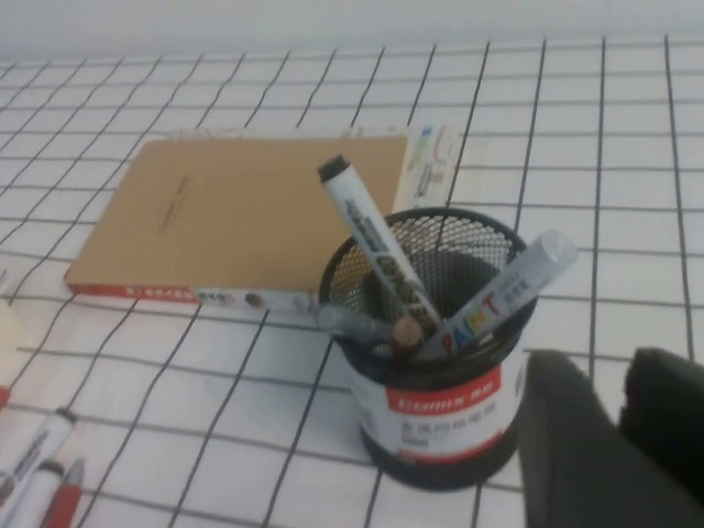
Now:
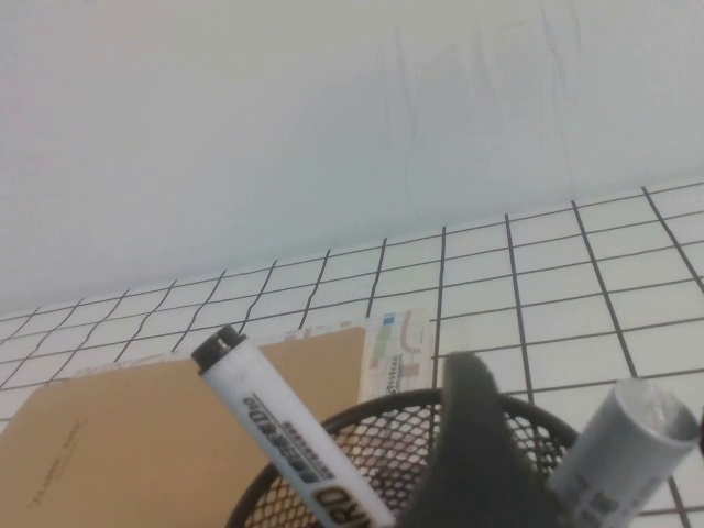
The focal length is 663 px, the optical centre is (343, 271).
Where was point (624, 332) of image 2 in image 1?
[602, 170]
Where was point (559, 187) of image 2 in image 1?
[595, 24]
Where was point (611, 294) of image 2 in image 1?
[604, 136]
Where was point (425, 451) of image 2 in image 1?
[441, 242]
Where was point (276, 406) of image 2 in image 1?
[363, 207]
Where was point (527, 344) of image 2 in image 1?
[528, 168]
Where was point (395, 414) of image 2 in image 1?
[427, 219]
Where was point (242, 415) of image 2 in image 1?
[343, 210]
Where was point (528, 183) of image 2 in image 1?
[570, 16]
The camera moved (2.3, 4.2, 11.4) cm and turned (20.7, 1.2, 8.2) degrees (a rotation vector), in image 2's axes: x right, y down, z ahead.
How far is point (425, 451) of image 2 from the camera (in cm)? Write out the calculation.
Match in image 1: (441, 242)
Lens distortion: small
Corrected for the turn = (441, 242) rotated by (-20.7, -1.2, -8.2) degrees = (443, 474)
Shift in y = 474 − 451 = 23 px
Pixels from centre = 474 − 271 = 203 px
Depth = (focal length × move down − pixels from centre × move ahead) ÷ shift = (663 × 4.2 − 203 × 11.4) ÷ 23 = (2784.6 − 2314.2) ÷ 23 = 470.4 ÷ 23 = 20.5 cm
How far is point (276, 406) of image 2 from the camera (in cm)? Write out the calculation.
Match in image 1: (363, 207)
Lens distortion: small
Corrected for the turn = (363, 207) rotated by (-20.7, -1.2, -8.2) degrees = (357, 449)
Shift in x = 357 − 276 = 81 px
Pixels from centre = 357 − 343 = 14 px
Depth = (focal length × move right − pixels from centre × move ahead) ÷ shift = (663 × 2.3 − 14 × 11.4) ÷ 81 = (1524.9 − 159.6) ÷ 81 = 1365.3 ÷ 81 = 16.9 cm
